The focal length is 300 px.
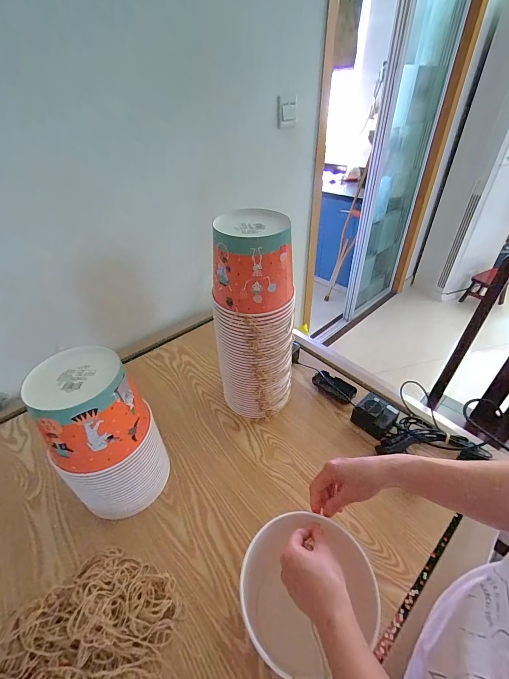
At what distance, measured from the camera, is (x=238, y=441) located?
67.1 cm

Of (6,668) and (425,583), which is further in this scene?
(425,583)

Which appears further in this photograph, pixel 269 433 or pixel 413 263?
pixel 413 263

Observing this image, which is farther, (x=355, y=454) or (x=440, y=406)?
(x=440, y=406)

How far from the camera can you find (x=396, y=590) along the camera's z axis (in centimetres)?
46.6

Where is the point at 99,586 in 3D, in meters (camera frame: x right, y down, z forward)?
(-0.227, 0.362, 0.445)

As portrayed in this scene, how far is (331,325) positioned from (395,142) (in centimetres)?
119.6

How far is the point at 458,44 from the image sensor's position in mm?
1710

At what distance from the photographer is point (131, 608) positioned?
43.3 centimetres

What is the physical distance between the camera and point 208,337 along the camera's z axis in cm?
94.7

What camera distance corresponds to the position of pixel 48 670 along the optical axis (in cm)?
38.3

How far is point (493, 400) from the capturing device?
106.9 cm

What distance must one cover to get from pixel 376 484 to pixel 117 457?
37.9 centimetres

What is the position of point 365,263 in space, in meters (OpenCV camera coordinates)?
(0.807, -0.553, 2.216)

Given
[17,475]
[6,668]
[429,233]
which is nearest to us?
[6,668]

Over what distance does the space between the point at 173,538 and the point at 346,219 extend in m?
2.324

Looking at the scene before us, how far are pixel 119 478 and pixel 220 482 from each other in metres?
0.188

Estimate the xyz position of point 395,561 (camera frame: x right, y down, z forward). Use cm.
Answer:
(22.9, 36.1, 49.4)

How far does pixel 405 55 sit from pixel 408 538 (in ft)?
6.382

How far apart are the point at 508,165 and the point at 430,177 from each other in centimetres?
47.4

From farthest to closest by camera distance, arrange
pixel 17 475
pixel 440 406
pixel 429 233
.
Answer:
pixel 429 233
pixel 440 406
pixel 17 475

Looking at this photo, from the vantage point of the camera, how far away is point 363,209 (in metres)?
1.948

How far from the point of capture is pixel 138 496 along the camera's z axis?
56.8 cm
